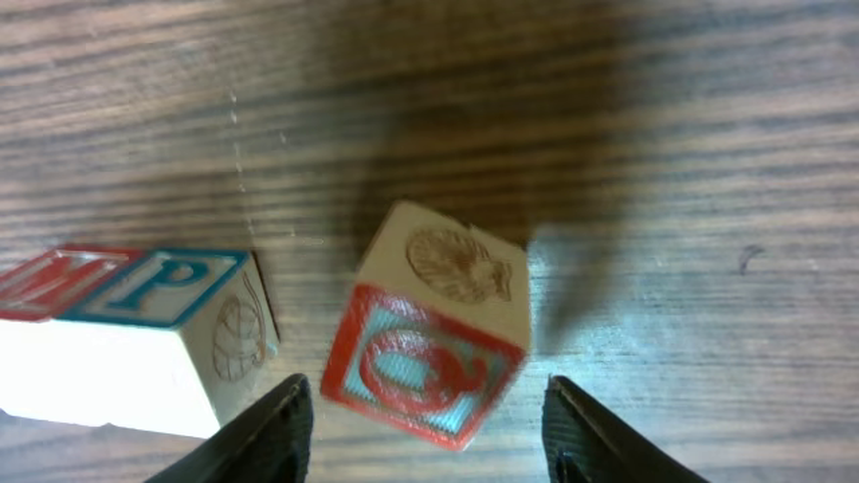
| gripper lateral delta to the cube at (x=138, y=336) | Left by 0.05m |
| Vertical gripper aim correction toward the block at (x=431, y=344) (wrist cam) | Up |
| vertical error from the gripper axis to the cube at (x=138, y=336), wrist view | Up by 0.02m |
